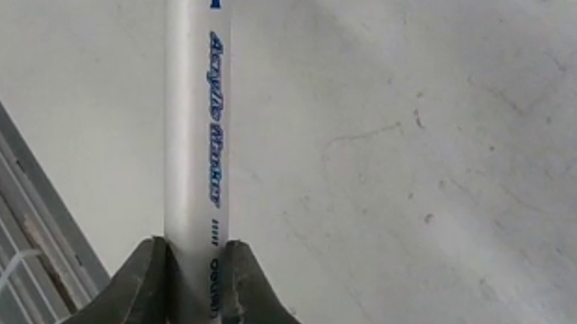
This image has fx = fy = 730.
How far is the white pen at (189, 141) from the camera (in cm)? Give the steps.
Actual size ≈ 1.2 cm
Edges: (164, 141), (228, 141)
Apparent size = 228 - 164 = 64 px
Depth = focal length × actual size / apparent size = 730 × 1.2 / 64 = 13.7 cm
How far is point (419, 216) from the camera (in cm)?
24.6
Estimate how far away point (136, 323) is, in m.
0.100
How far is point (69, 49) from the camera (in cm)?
36.3
